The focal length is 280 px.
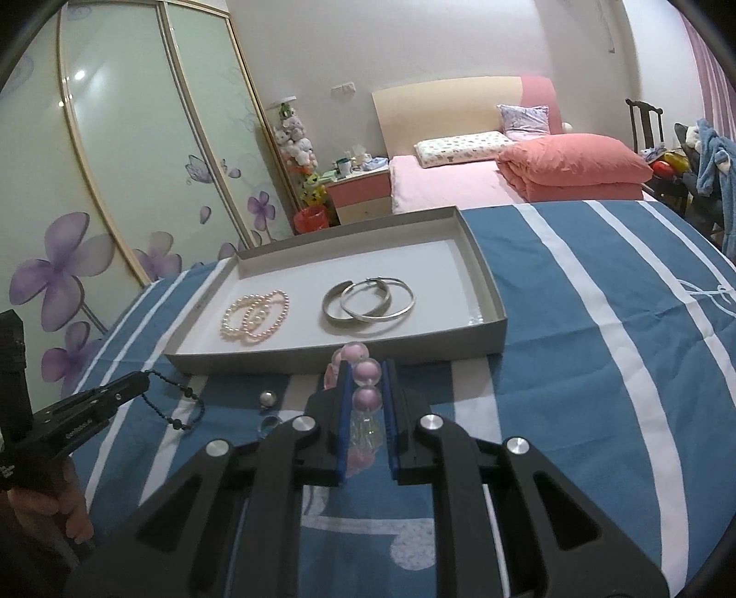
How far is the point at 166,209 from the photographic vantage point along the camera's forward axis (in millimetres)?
1001

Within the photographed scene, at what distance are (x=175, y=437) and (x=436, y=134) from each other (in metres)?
2.201

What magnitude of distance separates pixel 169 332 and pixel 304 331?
245mm

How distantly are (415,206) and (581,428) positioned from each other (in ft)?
3.873

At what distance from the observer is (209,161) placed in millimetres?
1277

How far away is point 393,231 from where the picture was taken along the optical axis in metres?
0.348

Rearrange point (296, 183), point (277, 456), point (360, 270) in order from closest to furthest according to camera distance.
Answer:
point (277, 456) < point (360, 270) < point (296, 183)

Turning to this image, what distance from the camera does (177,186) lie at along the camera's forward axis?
3.503 ft

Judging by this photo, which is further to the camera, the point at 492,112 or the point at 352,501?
the point at 492,112

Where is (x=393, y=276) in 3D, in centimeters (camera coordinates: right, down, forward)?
(2.8, -2.5, 29.9)

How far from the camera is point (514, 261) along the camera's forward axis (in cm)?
26.5

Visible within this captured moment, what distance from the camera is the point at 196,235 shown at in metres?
1.202

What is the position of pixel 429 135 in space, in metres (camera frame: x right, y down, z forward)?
(0.467, -1.216, 1.802)

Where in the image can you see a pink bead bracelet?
[367,371]

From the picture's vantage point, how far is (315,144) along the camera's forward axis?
198.5 cm

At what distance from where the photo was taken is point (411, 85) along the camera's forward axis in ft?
5.244

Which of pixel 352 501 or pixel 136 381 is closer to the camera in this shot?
pixel 352 501

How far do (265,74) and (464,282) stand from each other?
2391 millimetres
